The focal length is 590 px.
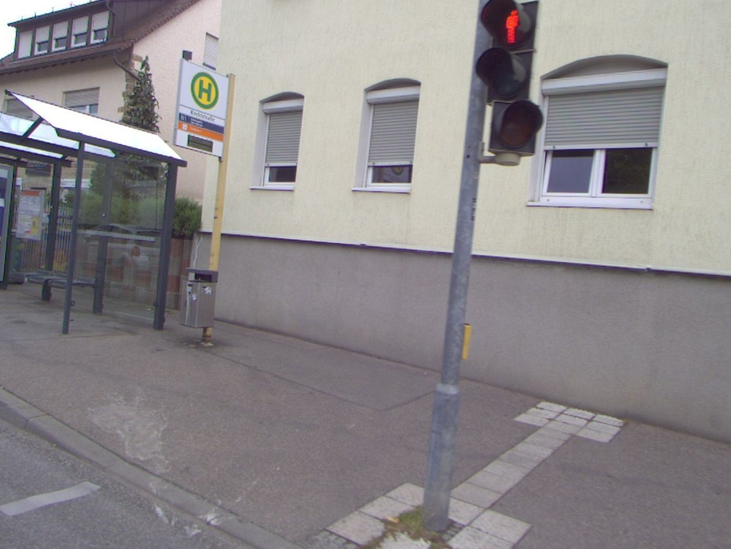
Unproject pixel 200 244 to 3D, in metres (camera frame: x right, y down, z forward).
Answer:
(-2.84, -0.50, 10.23)

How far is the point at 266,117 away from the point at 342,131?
1.81 meters

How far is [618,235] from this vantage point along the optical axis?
612 centimetres

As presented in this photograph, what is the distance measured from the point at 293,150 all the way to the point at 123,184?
10.0m

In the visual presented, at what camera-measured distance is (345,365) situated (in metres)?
7.34

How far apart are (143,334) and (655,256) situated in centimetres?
634

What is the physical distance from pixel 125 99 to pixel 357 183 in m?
13.0

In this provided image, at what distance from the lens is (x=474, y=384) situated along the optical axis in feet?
22.4

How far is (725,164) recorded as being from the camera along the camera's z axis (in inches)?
219

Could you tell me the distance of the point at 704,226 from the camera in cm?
563

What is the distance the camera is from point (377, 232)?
8.01m

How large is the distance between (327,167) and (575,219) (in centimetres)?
374

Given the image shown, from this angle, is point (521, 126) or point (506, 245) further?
point (506, 245)

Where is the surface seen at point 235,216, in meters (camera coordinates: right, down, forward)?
(-2.15, -0.93, 9.80)

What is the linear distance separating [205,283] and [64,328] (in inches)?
73.2

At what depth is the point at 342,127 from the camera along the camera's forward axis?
27.9 ft

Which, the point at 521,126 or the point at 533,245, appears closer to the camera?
the point at 521,126

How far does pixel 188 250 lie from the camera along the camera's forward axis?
413 inches

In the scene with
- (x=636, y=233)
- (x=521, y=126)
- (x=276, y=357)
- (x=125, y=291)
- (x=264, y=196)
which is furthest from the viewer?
(x=125, y=291)

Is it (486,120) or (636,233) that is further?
(636,233)

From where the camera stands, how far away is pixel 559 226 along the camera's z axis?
650 centimetres

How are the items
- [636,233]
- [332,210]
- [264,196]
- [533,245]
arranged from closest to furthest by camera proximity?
[636,233], [533,245], [332,210], [264,196]

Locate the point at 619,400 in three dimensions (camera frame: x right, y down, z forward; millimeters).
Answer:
(2631, 1247, 6006)
